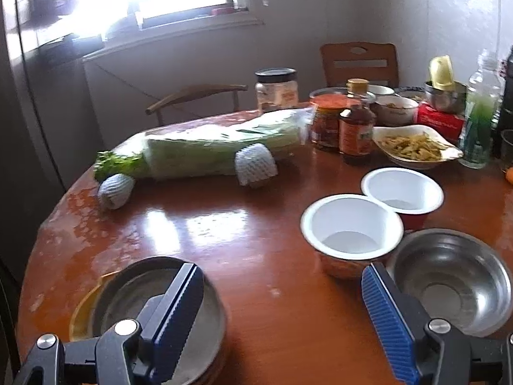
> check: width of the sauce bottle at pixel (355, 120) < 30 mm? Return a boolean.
false
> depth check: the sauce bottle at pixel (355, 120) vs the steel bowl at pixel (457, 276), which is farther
the sauce bottle
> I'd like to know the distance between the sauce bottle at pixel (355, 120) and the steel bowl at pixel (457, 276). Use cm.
30.5 cm
